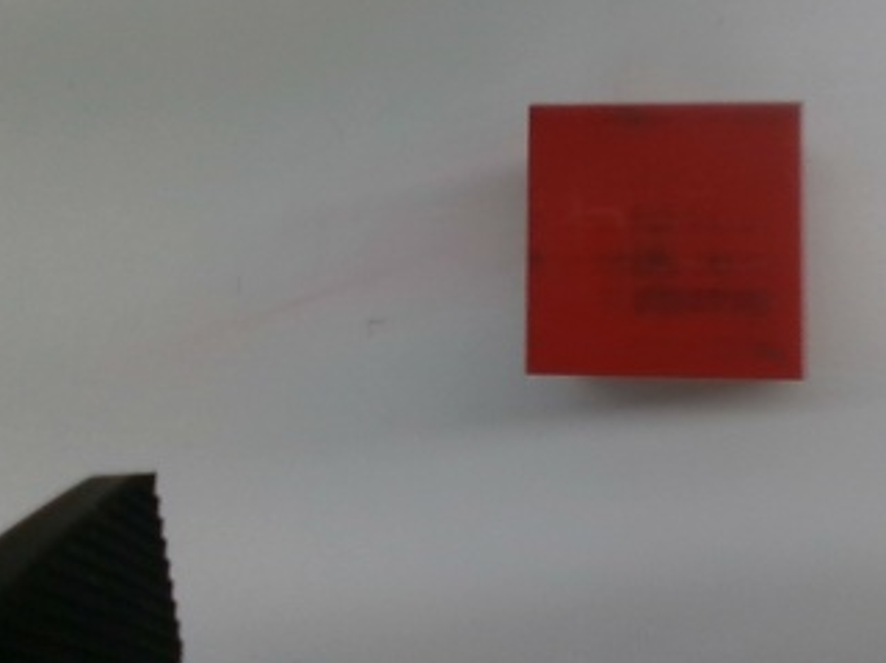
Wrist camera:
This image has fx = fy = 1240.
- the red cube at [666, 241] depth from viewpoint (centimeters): 23.1
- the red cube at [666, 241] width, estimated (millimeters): 50
